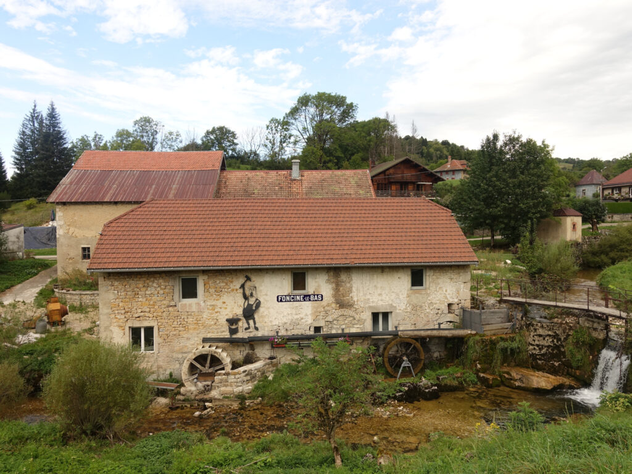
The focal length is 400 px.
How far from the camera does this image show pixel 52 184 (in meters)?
44.6

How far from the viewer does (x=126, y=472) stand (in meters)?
7.41

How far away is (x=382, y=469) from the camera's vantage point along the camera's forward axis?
769 centimetres

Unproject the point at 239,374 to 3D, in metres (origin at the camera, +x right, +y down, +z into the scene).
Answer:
(-2.36, 4.22, 12.17)

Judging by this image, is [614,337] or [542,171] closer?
[614,337]

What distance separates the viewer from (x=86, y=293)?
18.1 meters

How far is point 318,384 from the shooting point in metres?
8.03

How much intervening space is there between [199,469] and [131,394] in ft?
9.23

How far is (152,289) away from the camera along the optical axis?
12.8m

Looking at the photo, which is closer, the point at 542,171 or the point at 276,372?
the point at 276,372

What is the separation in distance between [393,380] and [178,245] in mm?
8409

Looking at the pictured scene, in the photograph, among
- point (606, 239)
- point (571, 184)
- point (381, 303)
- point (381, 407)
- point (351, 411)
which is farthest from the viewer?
point (571, 184)

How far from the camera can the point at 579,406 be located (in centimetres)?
1139

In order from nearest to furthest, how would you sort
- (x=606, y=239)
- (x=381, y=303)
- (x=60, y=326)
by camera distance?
1. (x=381, y=303)
2. (x=60, y=326)
3. (x=606, y=239)

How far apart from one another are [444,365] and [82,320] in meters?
15.1

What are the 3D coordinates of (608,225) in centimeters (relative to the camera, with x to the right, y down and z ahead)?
(2650, -104, 3588)

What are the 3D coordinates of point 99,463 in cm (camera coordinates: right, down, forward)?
(-420, 439, 766)

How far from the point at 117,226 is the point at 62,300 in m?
7.64

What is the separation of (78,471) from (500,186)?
93.6ft

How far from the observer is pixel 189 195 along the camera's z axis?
848 inches

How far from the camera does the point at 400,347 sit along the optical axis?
534 inches

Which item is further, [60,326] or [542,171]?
[542,171]

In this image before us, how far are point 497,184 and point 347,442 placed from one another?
24045mm
